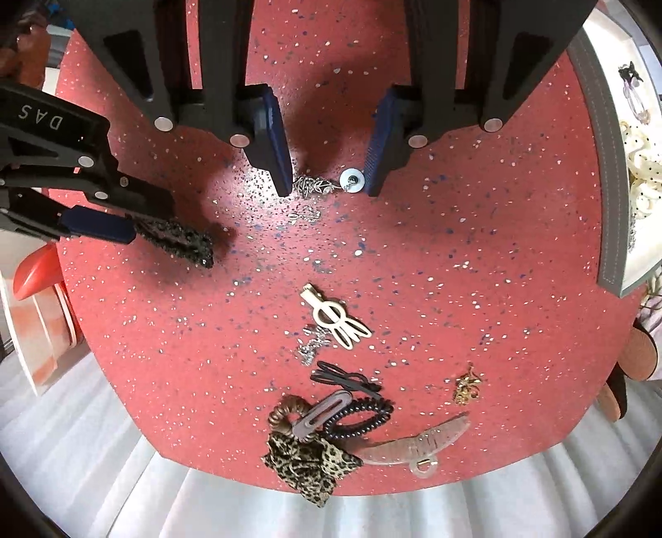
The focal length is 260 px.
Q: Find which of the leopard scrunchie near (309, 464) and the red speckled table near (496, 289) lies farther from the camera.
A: leopard scrunchie
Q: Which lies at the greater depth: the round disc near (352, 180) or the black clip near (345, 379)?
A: black clip
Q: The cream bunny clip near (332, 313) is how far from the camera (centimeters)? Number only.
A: 15.8
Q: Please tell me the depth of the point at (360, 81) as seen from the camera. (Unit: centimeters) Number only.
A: 12.2
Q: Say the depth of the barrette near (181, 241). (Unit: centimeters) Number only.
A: 14.0
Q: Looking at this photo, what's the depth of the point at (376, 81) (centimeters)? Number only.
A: 12.1
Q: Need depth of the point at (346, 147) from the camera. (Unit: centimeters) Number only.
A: 13.4
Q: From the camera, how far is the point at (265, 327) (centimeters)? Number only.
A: 17.1
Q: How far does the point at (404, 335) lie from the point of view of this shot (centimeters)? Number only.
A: 16.4
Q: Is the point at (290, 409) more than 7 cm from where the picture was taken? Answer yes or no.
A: yes
